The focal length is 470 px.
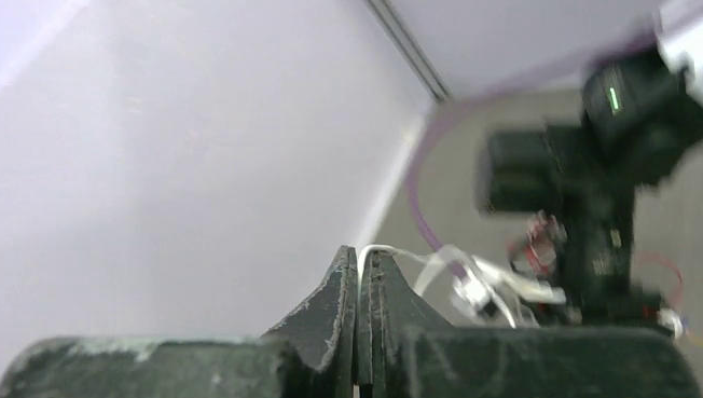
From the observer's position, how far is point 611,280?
334 millimetres

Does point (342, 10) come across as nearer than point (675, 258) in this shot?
No

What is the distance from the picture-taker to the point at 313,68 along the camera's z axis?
0.82 metres

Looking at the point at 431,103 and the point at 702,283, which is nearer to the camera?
the point at 702,283

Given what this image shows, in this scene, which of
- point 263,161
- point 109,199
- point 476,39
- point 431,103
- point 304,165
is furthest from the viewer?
point 431,103

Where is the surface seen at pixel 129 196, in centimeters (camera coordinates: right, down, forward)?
(-29.1, -0.3, 62.6)

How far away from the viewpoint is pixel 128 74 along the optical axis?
61.6 centimetres

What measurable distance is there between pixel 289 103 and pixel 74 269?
0.40 metres

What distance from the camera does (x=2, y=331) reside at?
1.776ft

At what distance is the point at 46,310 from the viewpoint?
1.866 feet

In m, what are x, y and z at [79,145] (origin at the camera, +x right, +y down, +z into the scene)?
(-0.332, -0.066, 0.583)

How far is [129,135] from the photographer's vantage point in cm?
62.2

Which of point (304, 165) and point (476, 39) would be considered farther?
point (476, 39)

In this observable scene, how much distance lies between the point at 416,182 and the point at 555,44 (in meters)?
0.35

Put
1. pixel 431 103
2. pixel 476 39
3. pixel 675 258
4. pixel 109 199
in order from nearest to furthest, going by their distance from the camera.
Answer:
pixel 675 258 < pixel 109 199 < pixel 476 39 < pixel 431 103

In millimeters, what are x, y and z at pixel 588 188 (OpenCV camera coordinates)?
(167, -8, 320)

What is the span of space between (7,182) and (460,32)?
2.452 ft

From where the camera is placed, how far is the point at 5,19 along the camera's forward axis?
1.733ft

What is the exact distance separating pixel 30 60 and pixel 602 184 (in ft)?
1.98

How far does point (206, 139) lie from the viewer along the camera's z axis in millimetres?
693

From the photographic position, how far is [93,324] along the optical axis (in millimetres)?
604

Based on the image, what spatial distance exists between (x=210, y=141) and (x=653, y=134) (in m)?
0.58

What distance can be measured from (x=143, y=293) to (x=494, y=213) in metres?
0.50
